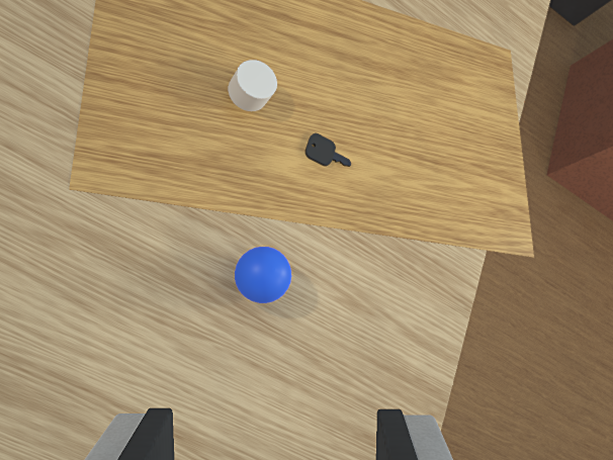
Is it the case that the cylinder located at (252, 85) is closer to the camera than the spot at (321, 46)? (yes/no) yes
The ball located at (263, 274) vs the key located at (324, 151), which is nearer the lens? ball
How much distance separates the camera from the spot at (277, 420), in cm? 42.2
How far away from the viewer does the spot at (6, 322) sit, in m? 0.364
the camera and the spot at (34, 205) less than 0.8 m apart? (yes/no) yes
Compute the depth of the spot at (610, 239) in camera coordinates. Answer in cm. 203.7
